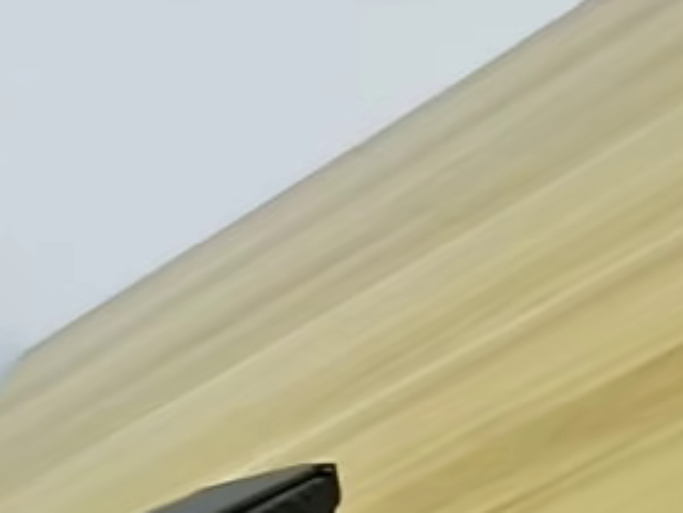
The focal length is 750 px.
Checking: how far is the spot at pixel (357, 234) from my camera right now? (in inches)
19.5
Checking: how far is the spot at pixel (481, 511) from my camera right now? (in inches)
7.9
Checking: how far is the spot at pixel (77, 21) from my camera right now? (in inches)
25.0
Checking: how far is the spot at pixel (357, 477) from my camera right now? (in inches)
10.2
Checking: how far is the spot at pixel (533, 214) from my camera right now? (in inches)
14.0
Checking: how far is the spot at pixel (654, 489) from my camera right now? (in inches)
6.6
